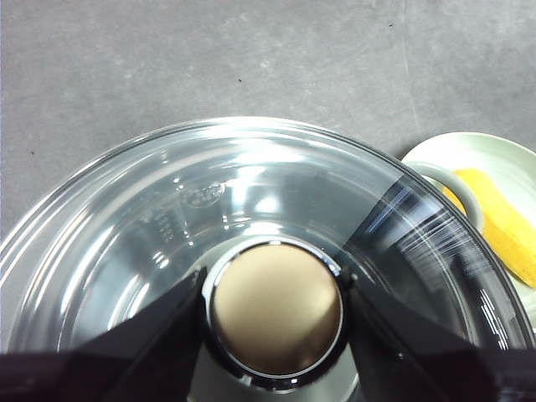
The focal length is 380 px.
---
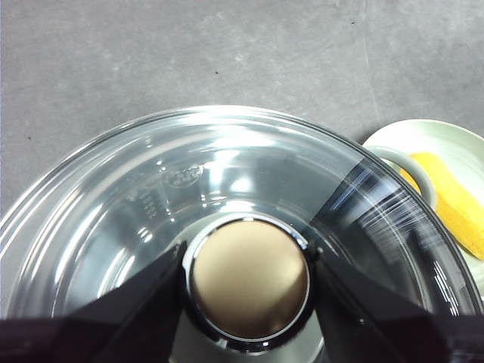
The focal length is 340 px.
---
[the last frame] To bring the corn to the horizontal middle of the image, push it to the left.
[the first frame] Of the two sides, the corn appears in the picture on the right.
